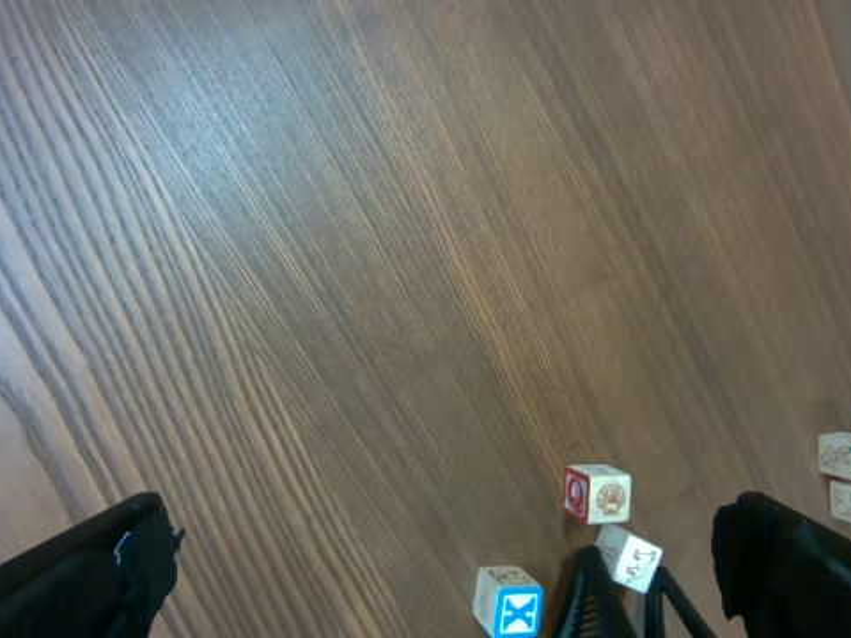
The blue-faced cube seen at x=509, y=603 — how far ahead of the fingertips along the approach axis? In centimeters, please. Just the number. 15.3
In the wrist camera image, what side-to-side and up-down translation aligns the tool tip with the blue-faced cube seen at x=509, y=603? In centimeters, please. right 3.3, down 21.8
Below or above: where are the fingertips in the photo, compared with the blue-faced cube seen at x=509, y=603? above
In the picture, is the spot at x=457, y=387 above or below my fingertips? above
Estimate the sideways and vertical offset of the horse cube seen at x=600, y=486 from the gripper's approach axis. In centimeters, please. right 9.0, down 17.3
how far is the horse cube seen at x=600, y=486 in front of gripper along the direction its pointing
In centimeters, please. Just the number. 20.0
